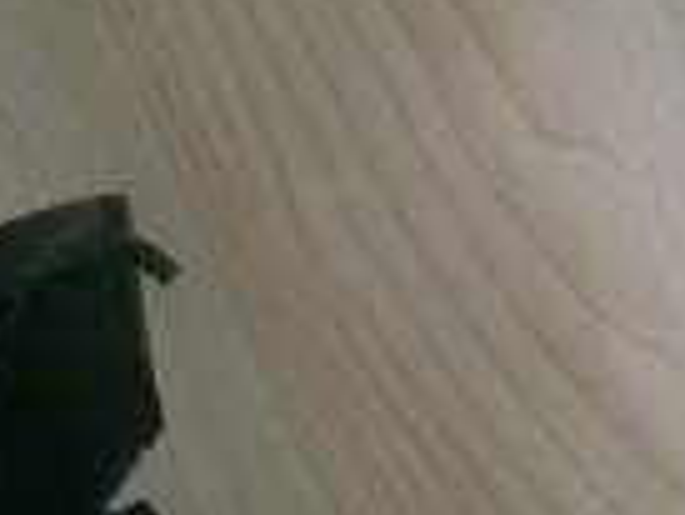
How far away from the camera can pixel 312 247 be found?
0.23m

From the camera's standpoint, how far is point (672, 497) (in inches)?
8.85

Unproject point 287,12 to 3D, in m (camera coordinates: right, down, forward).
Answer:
(-0.011, -0.051, 0.231)

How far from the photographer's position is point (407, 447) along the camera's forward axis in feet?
0.75

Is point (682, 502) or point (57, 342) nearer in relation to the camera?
point (57, 342)

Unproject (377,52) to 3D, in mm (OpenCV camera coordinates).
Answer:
(8, -43, 229)

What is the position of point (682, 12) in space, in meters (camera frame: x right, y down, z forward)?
(0.073, -0.053, 0.223)

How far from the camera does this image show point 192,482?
0.766 feet

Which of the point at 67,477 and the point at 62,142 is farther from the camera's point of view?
the point at 62,142

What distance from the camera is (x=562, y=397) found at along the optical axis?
22.7cm

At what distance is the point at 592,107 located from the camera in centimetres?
22.5

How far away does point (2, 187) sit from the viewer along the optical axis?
0.24 m

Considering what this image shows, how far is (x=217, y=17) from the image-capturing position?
23.2 cm

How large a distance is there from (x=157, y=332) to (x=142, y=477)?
29 millimetres

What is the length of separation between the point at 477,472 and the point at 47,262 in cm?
15.9

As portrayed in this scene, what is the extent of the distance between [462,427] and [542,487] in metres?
0.02

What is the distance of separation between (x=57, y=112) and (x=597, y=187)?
111 mm

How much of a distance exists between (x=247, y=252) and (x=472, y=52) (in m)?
0.06

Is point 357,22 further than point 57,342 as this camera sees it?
Yes

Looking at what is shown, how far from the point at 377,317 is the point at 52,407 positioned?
149 millimetres

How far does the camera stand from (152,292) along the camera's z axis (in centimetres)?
23.2
